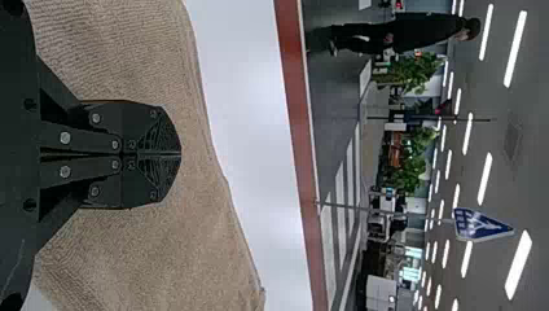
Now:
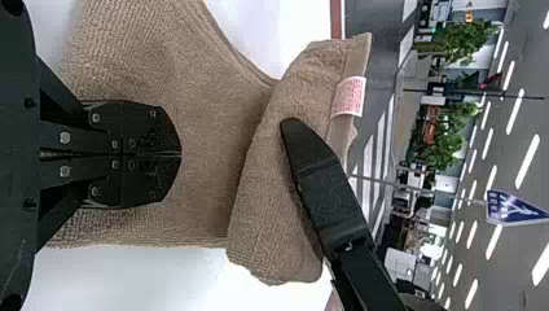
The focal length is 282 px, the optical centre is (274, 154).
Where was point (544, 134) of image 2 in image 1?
[495, 151]
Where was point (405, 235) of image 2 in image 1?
[384, 260]
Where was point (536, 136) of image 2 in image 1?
[489, 154]
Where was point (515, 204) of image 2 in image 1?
[480, 219]
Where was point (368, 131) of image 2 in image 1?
[337, 159]
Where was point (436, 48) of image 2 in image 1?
[393, 79]
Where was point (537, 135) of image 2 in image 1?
[490, 153]
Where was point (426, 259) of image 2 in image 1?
[406, 283]
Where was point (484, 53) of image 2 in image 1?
[435, 82]
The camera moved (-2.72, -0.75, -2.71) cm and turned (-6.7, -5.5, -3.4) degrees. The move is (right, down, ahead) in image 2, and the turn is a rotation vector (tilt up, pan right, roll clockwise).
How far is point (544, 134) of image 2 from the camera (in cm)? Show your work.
In image 1: (495, 151)
Lens distortion: small
Corrected for the turn = (495, 151) rotated by (6.7, 5.5, 3.4) degrees = (545, 131)
Parallax in y = 131 - 134 = -3 px, too small to triangulate
Estimated depth: about 520.4 cm
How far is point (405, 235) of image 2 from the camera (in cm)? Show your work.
In image 1: (384, 260)
Lens distortion: small
Corrected for the turn = (384, 260) rotated by (6.7, 5.5, 3.4) degrees = (406, 234)
Parallax in x = 406 - 405 = 1 px, too small to triangulate
Estimated depth: about 887.5 cm
